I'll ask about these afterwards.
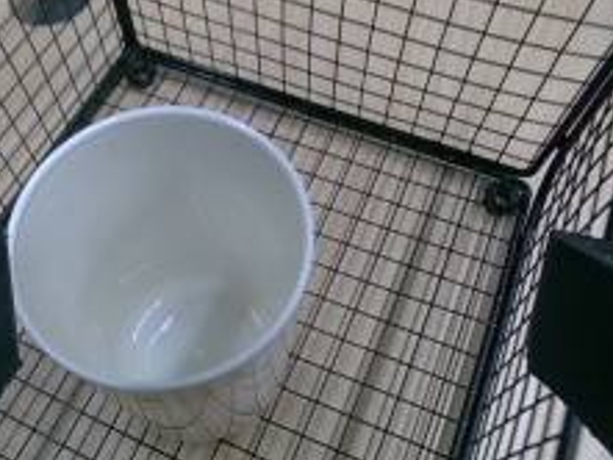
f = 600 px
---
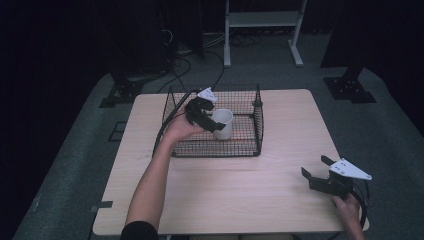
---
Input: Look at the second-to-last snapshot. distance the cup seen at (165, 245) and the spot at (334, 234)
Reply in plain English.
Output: The spot at (334, 234) lies at a distance from the cup seen at (165, 245) of about 7.8 cm.
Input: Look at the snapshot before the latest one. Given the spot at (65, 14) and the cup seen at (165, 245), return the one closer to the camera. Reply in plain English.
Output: Measured from the camera, the closer of the spot at (65, 14) and the cup seen at (165, 245) is the cup seen at (165, 245).
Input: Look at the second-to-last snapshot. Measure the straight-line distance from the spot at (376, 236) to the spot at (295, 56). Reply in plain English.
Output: In the real scene, the spot at (376, 236) and the spot at (295, 56) are separated by 11.0 cm, point to point.
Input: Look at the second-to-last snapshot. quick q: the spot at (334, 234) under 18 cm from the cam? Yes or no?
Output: No
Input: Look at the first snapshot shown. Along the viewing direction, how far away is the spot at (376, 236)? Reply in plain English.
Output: Measured from the camera, the spot at (376, 236) is 26.3 cm away.
